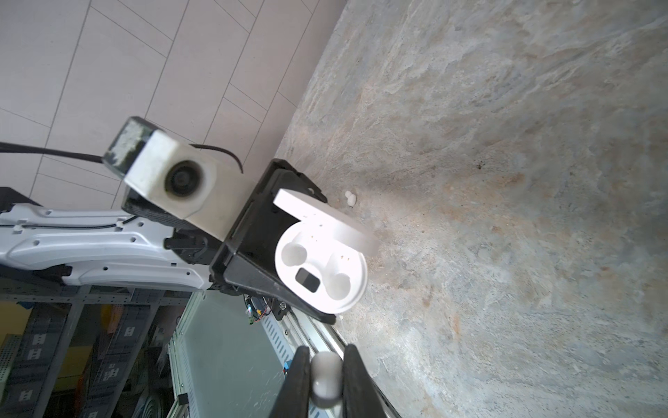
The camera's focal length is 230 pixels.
<question>Could you work out the distance between the spot at pixel [217, 371] and the spot at pixel [537, 289]? (Unit: inches)</question>
<answer>27.5</answer>
<question>depth from camera for the spot at pixel [279, 195]
(Unit: inches)</question>
<answer>4.7</answer>
<question>What distance is the spot at pixel [60, 162] from the camera at? (Unit: inches)</question>
<answer>20.1</answer>
<question>The spot at pixel [419, 54] is how far from the spot at pixel [447, 190]? (Unit: inches)</question>
<answer>10.4</answer>
<question>I'm trying to figure out if the spot at pixel [307, 387] or the spot at pixel [447, 190] is closer to the camera. Which?</question>
<answer>spot at pixel [307, 387]</answer>
<question>Check if the spot at pixel [419, 54] is closer to camera than the spot at pixel [537, 289]. Answer yes or no.</question>
<answer>no</answer>
